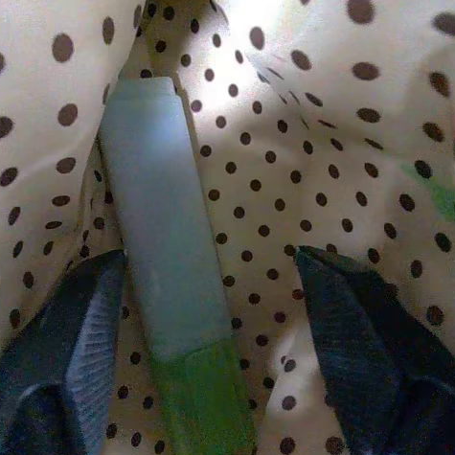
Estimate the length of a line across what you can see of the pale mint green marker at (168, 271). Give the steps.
Real span ≈ 2.4 cm
Endpoints: (133, 280), (217, 261)
Span in the image = √((217 − 133)² + (280 − 261)²) = 86 px
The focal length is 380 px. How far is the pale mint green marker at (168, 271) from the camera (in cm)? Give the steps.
Depth = focal length × real span ÷ span in the image = 380 × 2.4 ÷ 86 = 10.6 cm
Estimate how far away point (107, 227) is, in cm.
10.8
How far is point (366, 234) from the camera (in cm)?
9.7
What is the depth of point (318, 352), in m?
0.091
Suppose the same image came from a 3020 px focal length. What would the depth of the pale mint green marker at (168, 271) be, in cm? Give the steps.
Depth = focal length × real span ÷ span in the image = 3020 × 2.4 ÷ 86 = 84.3 cm
